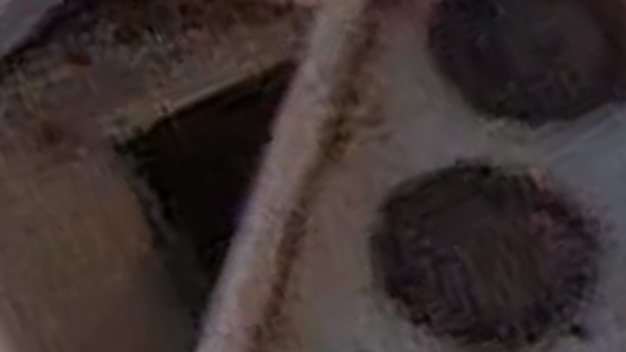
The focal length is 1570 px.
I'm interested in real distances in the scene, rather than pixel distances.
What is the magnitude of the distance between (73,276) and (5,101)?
108 mm

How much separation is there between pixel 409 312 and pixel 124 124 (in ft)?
0.702

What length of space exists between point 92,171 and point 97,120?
1.19 inches

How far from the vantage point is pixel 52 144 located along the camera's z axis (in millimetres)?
760

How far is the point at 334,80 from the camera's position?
0.658 meters

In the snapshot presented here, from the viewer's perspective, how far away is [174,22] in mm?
797

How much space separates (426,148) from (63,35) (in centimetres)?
22.0

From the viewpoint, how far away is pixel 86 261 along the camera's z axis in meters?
0.719

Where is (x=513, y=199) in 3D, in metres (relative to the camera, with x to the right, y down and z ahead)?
(0.083, 0.010, 0.649)

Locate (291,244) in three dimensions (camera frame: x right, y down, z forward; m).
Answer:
(-0.008, 0.026, 0.607)

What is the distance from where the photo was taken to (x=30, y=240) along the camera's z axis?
2.391 feet

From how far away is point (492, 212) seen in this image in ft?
2.117

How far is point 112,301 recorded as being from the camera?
0.694 metres

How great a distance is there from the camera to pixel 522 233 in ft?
2.097

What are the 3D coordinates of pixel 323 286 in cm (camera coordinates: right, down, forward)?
(0.4, 4.3, 60.6)

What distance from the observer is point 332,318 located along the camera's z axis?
0.598 meters
